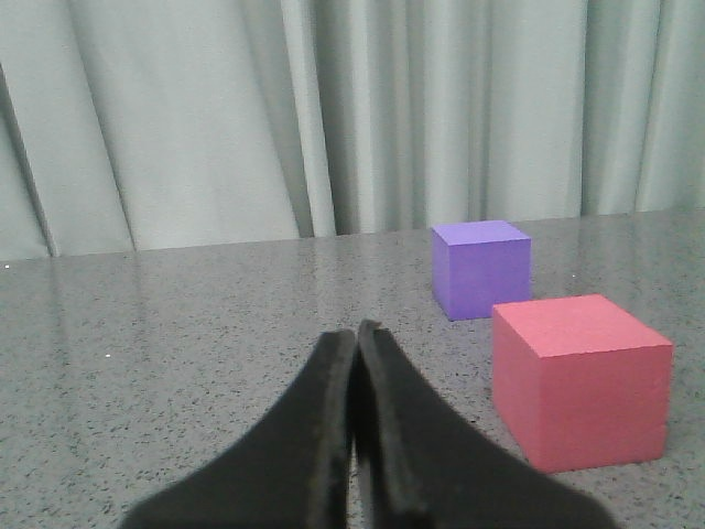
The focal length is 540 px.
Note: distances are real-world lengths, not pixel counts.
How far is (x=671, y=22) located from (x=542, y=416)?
574mm

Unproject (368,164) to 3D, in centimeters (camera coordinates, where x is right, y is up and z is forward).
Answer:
(1.8, 9.1, 65.4)

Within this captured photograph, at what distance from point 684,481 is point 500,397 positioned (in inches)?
3.41

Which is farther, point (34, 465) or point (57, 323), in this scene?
point (57, 323)

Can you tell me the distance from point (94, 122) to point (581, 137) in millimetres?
571

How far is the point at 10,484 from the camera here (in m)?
0.263

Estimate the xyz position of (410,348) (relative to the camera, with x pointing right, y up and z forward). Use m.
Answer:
(0.039, -0.074, 0.370)

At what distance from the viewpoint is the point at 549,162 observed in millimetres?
661

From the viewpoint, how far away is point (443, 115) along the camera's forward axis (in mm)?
641

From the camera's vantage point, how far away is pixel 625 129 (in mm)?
652

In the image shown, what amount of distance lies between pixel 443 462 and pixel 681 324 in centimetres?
38.0

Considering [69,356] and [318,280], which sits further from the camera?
[318,280]

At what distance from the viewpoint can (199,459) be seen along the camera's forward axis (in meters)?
0.272

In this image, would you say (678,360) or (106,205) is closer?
(678,360)

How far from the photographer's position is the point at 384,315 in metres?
0.425

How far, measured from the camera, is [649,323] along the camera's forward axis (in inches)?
15.07

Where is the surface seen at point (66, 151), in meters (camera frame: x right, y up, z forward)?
(-0.323, 0.100, 0.613)

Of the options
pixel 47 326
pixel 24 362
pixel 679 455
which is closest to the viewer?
pixel 679 455

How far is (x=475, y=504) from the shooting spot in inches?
2.28

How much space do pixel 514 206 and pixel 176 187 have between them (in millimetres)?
418

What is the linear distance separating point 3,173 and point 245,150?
0.893 ft

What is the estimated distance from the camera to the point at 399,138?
677mm

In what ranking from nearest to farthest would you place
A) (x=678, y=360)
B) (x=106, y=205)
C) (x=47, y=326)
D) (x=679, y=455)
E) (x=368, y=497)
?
(x=368, y=497) < (x=679, y=455) < (x=678, y=360) < (x=47, y=326) < (x=106, y=205)
